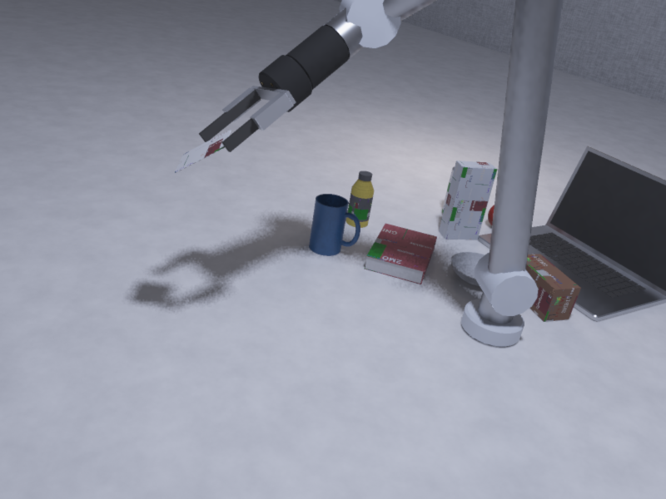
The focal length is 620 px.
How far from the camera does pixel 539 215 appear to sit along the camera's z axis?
1.615m

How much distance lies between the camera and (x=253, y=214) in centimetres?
137.9

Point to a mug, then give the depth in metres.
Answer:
[330,224], 1.227 metres

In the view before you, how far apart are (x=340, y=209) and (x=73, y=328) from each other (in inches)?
20.84

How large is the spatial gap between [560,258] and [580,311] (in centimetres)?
20.2

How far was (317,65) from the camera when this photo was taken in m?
0.889

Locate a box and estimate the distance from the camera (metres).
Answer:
(551,289), 1.130 metres

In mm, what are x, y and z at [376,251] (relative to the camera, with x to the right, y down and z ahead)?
(87, 4, 1243)

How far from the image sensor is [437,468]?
800mm

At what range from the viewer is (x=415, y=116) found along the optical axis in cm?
230.3

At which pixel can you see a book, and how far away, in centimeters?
(401,254), 124.9 centimeters

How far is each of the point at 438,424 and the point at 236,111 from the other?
21.32 inches

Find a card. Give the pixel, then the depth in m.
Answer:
[202,151], 0.871 m

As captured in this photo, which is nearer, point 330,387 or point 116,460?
point 116,460

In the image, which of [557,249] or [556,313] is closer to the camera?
[556,313]

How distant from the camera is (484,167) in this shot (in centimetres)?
134.4

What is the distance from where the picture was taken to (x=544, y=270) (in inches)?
46.46

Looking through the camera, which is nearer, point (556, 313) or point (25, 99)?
point (556, 313)

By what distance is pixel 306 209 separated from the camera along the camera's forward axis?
1.443 meters

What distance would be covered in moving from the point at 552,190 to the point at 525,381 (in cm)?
95.4

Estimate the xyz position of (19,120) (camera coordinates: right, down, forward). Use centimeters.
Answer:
(-85.4, -35.3, 169.1)
